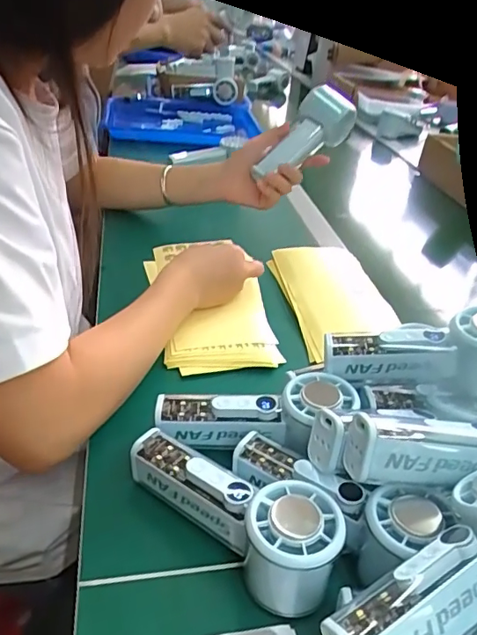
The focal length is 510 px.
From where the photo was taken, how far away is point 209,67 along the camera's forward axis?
3.990 ft

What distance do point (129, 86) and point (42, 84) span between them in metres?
1.051

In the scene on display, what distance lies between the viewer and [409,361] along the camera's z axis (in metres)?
0.403

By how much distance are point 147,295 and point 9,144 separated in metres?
0.182

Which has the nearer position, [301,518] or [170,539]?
[301,518]

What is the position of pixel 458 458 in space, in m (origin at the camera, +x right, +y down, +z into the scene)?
(0.137, 0.088, 0.316)

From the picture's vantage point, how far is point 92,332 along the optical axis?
0.407 meters

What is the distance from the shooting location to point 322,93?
2.145 feet

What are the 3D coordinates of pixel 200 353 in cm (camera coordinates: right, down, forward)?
(-3.7, 3.4, 49.4)

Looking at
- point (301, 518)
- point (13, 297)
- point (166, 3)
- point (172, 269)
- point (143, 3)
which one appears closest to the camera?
point (301, 518)

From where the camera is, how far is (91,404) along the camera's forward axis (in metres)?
0.376

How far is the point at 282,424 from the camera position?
0.387 metres

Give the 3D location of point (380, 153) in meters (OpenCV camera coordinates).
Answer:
(0.373, -0.431, 1.341)

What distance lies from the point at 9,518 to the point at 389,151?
1.204 m

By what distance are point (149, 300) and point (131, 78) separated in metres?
1.128

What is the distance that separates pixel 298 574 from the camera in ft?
1.007

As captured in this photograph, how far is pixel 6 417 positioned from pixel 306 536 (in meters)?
0.198

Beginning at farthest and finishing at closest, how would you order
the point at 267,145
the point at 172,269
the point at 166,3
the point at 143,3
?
the point at 166,3, the point at 267,145, the point at 172,269, the point at 143,3

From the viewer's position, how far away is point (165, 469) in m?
0.351

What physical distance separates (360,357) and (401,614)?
193mm

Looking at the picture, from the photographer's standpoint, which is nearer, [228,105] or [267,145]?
[267,145]

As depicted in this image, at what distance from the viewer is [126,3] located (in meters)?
0.392

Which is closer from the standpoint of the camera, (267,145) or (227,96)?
(267,145)
